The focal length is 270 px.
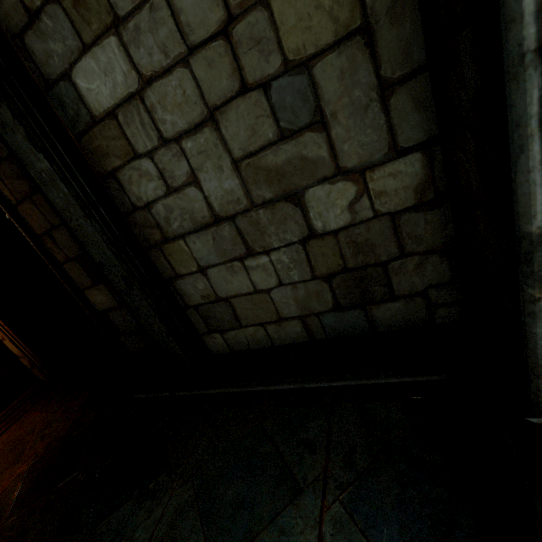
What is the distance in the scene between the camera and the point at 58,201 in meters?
2.44

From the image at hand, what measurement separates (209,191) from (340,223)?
109 cm

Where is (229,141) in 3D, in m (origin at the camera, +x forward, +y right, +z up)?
(1.99, -0.31, 0.95)

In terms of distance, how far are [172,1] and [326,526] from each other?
10.8 feet

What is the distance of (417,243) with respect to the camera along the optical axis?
78.2 inches

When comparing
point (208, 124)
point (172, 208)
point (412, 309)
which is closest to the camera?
point (208, 124)

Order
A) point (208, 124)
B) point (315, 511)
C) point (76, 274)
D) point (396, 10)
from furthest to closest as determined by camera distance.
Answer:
point (76, 274) → point (208, 124) → point (315, 511) → point (396, 10)

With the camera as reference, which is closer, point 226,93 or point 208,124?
point 226,93

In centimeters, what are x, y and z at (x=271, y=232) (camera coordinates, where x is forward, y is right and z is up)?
(227, 0, 32)

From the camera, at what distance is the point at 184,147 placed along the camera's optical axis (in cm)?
212

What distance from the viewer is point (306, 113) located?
1.78 m

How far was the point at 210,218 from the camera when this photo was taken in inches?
92.4

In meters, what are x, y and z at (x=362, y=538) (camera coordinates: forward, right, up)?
(1.48, 0.50, -1.46)

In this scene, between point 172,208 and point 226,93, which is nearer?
point 226,93

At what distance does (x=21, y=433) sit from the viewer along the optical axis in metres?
3.89

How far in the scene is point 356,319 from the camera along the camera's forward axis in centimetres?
246

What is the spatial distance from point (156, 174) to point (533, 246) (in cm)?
241

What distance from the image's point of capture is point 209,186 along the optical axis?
2207 mm

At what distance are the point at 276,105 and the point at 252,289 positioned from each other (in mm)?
1523

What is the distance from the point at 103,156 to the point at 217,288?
1.52m

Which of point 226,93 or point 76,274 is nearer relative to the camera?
point 226,93

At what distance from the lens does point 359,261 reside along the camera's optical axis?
7.14 ft

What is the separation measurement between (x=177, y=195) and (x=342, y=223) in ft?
4.63
